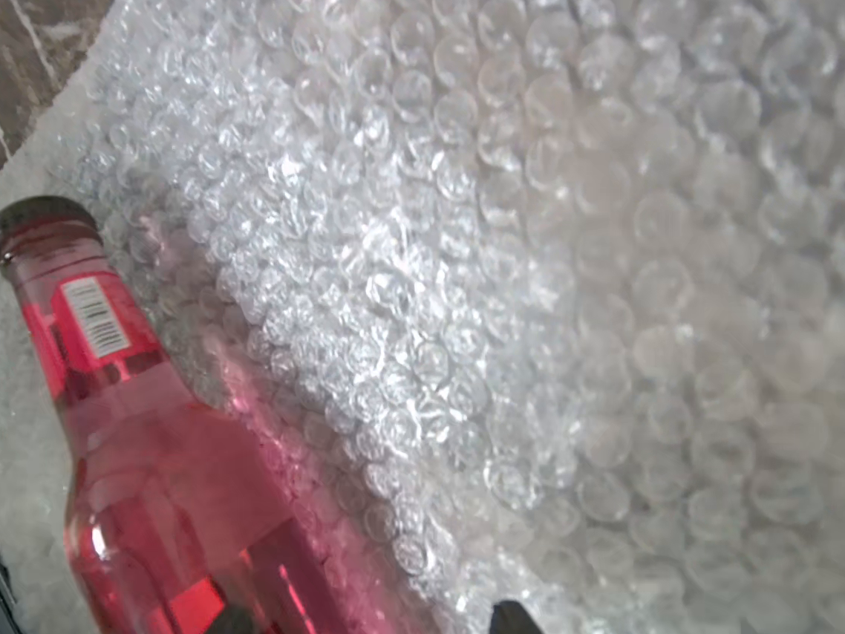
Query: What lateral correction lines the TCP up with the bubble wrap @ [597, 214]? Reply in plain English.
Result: 44mm to the right, approximately.
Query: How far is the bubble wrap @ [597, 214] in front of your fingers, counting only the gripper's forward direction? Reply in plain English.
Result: Something like 36mm.
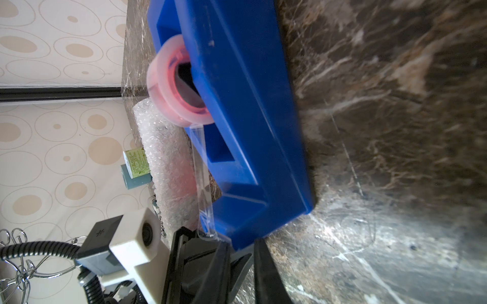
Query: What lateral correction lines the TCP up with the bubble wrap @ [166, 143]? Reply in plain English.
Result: 111mm to the left, approximately.
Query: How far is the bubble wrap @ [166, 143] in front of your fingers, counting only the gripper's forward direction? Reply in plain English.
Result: Something like 161mm.
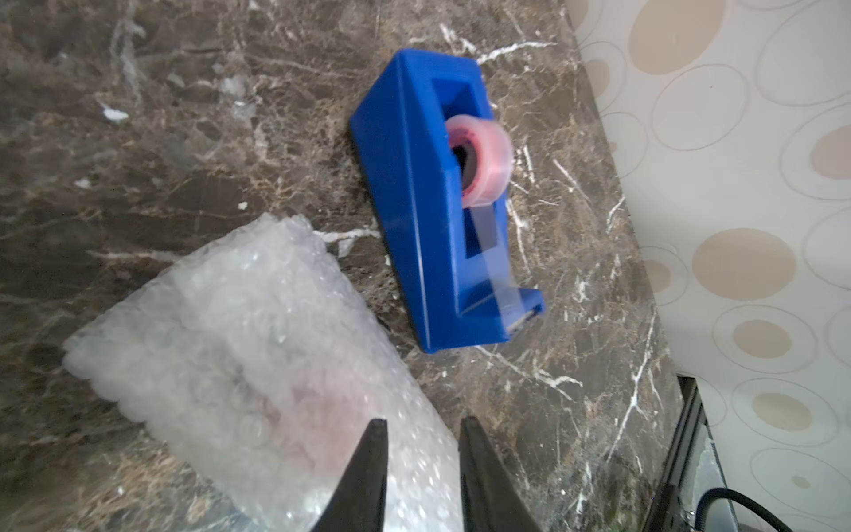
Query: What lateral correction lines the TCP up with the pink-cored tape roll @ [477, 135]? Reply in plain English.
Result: 27mm to the right, approximately.
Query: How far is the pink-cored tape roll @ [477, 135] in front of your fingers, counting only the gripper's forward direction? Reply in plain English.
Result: Something like 96mm.
